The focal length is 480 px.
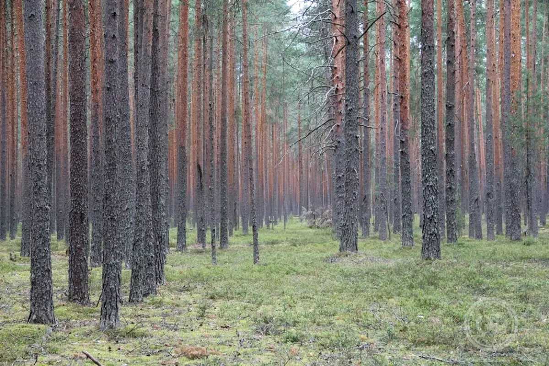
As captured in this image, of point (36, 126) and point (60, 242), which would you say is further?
point (60, 242)

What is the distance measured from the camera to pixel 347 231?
1529cm

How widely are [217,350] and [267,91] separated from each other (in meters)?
34.4

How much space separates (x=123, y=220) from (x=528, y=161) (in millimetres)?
15760

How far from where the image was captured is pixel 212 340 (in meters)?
6.37

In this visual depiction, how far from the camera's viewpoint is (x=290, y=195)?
58844 mm

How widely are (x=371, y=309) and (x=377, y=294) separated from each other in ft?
3.97

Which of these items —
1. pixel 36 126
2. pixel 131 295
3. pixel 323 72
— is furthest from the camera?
pixel 323 72

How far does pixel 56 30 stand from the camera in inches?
697

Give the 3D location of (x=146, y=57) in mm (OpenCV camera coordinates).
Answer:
(-2396, -2345, 8984)

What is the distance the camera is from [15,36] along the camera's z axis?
2483cm

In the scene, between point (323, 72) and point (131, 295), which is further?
point (323, 72)

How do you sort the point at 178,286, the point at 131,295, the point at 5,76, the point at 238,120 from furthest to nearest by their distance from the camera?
1. the point at 238,120
2. the point at 5,76
3. the point at 178,286
4. the point at 131,295

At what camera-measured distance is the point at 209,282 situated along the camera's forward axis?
455 inches

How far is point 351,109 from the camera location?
579 inches

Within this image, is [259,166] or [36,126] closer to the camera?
[36,126]

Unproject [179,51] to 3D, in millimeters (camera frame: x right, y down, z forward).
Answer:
(-4494, -6218, 22672)

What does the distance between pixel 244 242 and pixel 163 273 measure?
12.0 metres

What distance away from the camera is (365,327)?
22.8 ft

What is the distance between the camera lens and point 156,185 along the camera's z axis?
959 centimetres

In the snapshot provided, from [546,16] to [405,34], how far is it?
62.5 feet

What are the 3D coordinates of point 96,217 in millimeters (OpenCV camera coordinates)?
(-5268, 1008, 14227)

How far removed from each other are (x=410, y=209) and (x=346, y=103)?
559 centimetres
